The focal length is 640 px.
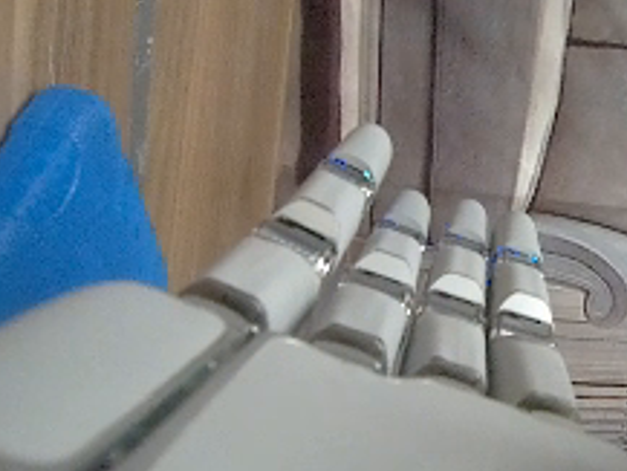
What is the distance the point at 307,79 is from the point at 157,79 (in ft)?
0.830

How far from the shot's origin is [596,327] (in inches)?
22.94

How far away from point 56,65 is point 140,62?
0.067 m

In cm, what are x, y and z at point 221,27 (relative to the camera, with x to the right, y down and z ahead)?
(-5.1, -12.2, 46.0)

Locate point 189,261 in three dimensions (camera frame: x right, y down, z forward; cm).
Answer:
(-7.1, 1.6, 48.1)

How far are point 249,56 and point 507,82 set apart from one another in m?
0.218

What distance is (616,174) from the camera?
565 mm

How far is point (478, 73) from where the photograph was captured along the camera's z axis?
1.907 feet

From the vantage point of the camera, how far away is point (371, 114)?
2.021 feet

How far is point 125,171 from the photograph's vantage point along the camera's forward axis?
31.5 cm

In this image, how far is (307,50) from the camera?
2.040 ft

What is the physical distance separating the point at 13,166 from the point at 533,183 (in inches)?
17.10

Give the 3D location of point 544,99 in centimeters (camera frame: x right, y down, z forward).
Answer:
(20.8, -11.9, 56.9)

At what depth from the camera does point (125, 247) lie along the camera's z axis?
0.325 metres

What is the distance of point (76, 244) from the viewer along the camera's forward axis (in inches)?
11.46

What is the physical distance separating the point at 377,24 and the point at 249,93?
13.9 centimetres

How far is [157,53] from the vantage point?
387mm
